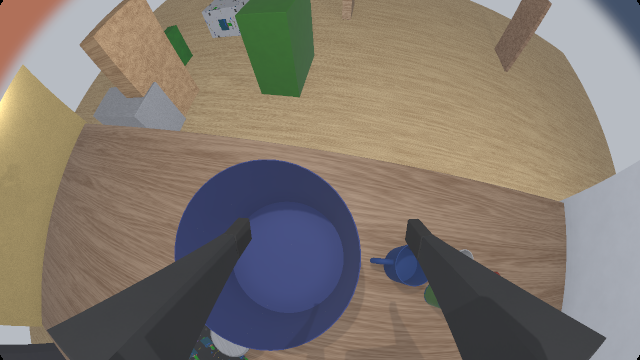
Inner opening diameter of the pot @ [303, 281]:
9.7 in
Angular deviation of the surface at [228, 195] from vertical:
1 deg
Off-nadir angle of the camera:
20 deg
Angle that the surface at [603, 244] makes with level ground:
90 deg
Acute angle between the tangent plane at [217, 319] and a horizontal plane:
90 deg
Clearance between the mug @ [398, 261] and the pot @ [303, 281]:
1.6 in
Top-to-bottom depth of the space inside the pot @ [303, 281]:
7.6 in
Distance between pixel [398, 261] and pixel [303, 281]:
7.8 in
